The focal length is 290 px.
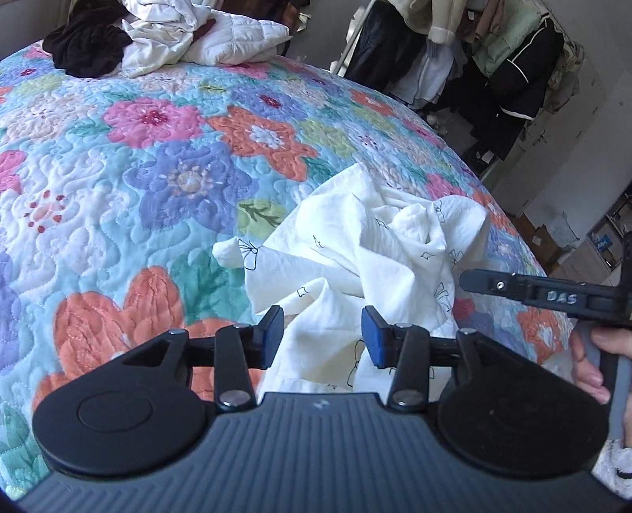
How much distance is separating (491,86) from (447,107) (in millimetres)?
324

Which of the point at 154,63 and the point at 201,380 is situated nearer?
the point at 201,380

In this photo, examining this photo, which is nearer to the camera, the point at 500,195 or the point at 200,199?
the point at 200,199

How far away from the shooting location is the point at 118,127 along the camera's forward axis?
301mm

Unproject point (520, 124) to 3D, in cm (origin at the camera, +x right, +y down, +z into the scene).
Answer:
(118.1, -70.2, 133.4)

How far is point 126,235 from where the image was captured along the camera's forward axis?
0.718 ft

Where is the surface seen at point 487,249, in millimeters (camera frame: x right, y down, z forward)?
(318, 11, 496)

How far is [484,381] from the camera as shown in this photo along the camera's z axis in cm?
6.0

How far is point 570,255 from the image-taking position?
6.857 ft

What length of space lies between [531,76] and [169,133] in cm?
165.9

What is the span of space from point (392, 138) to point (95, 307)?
67.4cm

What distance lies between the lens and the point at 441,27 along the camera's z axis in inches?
34.97

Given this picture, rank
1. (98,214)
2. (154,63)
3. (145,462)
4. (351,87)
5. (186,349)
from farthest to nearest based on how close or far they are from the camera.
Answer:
(351,87) > (154,63) > (98,214) > (186,349) > (145,462)

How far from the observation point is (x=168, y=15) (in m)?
0.458

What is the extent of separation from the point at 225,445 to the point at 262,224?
265 millimetres

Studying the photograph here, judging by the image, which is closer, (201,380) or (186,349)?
(186,349)

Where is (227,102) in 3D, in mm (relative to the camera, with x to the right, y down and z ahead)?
(-157, -242, 448)

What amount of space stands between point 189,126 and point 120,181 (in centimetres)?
14.9

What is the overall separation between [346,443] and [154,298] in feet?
0.660

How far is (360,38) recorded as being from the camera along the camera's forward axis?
1.113m

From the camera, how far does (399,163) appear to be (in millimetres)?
575

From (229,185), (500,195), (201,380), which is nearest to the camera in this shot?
(201,380)

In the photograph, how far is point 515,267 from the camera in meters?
0.483
